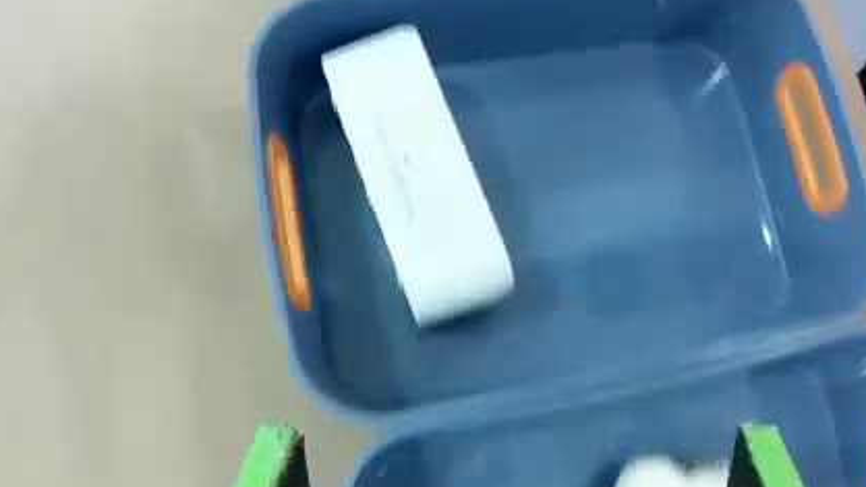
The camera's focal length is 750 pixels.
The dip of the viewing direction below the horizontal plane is 77°.
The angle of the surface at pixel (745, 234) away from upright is 88°.
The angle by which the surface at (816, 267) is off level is 85°.
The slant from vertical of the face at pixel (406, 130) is 89°.
